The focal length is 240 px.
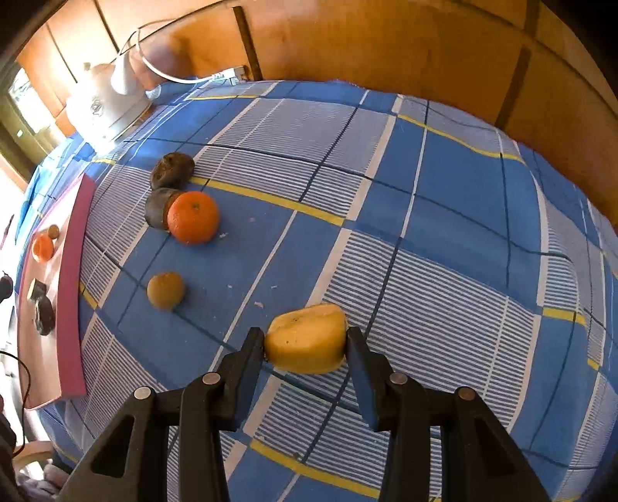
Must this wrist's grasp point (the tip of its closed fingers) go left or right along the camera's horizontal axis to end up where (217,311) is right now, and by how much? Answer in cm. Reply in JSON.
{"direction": "left", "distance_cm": 5.8}

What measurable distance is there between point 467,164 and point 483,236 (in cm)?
8.2

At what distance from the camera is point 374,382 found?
0.077m

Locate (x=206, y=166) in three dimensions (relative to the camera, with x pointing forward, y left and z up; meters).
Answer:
(0.203, 0.095, 0.101)

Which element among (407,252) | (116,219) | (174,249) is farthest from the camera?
(116,219)

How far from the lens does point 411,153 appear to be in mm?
181

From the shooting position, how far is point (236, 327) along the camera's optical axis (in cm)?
14.1

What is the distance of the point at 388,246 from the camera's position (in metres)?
0.150

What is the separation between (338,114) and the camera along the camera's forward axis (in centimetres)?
21.1

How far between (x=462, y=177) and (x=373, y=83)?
0.651 ft

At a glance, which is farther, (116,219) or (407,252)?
(116,219)

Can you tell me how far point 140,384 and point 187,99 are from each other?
41.6 centimetres

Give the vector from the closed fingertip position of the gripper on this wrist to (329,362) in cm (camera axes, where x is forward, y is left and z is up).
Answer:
(-1.8, -1.2, -1.0)

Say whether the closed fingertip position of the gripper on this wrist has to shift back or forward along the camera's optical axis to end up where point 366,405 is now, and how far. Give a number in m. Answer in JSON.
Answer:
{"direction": "back", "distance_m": 0.057}

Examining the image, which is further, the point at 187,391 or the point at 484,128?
the point at 484,128

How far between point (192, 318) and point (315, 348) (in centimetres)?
9.0

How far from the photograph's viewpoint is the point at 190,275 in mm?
159

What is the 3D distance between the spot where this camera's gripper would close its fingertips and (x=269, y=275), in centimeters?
4.6

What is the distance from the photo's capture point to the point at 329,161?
0.184 meters

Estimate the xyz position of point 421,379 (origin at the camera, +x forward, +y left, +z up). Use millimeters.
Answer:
(116, -69, -65)

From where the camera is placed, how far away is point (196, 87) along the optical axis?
1.029ft

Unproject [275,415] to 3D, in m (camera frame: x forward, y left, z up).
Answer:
(0.117, 0.016, -0.084)

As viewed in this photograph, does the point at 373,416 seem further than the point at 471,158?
No

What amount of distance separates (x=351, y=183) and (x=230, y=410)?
168 millimetres

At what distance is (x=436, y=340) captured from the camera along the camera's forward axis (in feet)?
0.406

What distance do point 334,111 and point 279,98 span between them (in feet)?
0.265

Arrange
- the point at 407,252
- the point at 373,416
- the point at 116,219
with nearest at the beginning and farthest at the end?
1. the point at 373,416
2. the point at 407,252
3. the point at 116,219
